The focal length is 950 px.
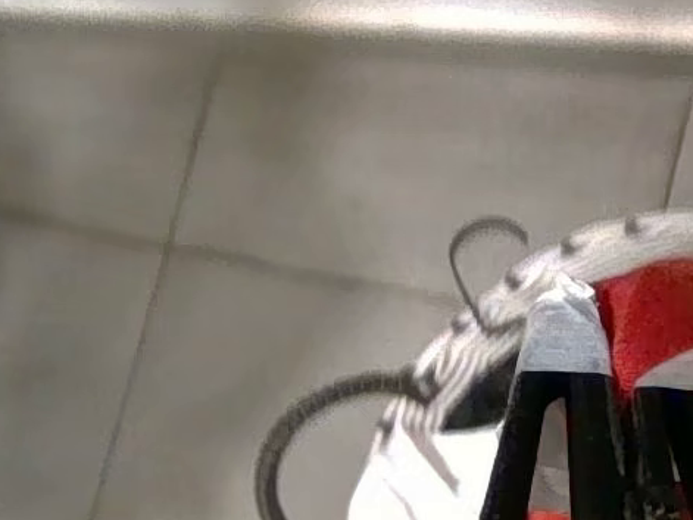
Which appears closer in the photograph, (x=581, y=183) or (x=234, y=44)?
(x=581, y=183)

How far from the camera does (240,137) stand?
1140mm

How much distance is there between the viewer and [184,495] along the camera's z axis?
3.536 feet

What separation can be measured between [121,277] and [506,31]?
22.51 inches

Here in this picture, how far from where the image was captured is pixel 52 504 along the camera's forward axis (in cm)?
121.0

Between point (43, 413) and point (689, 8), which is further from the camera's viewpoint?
point (43, 413)

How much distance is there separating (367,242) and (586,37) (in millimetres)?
310

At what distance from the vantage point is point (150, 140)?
48.46 inches

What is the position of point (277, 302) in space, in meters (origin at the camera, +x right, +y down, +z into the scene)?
(-0.070, 0.047, 1.057)

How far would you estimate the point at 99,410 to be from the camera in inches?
46.95

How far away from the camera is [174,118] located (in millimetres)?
1213

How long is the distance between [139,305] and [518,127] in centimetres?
52.2

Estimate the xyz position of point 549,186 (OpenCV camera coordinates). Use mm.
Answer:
(190, -69, 879)

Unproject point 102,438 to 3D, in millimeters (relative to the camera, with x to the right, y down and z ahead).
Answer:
(-281, 213, 1178)

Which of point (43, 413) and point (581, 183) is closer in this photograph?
point (581, 183)

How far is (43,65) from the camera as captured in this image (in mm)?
1395

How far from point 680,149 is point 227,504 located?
59.6 centimetres

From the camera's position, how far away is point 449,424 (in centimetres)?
54.1

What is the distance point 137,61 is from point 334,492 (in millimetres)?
623

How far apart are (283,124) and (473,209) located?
0.912 feet

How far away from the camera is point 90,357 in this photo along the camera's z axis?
1223mm
